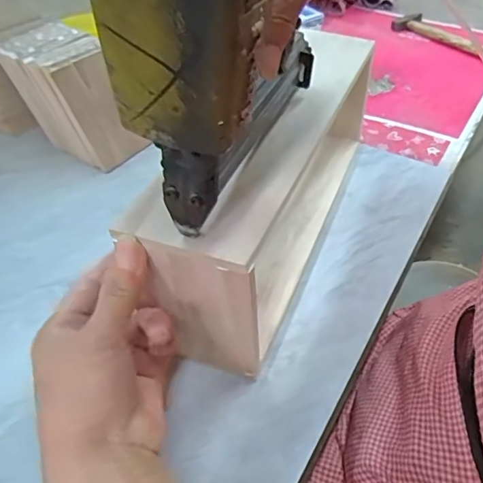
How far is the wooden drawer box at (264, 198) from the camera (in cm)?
41.6
